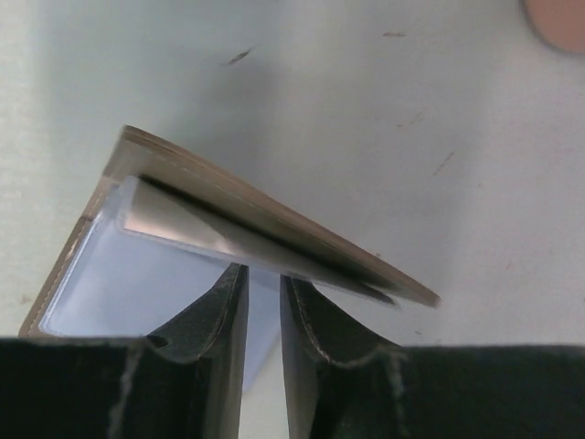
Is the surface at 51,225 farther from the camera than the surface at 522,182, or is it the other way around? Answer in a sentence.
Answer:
Of the surface at 51,225 and the surface at 522,182, the more distant from the viewpoint is the surface at 522,182.
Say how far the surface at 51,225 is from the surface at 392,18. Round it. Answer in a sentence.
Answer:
distance from the surface at 51,225 to the surface at 392,18 is roughly 17 cm
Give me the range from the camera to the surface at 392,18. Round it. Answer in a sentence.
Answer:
The z-distance from the camera to the surface at 392,18 is 18 cm.
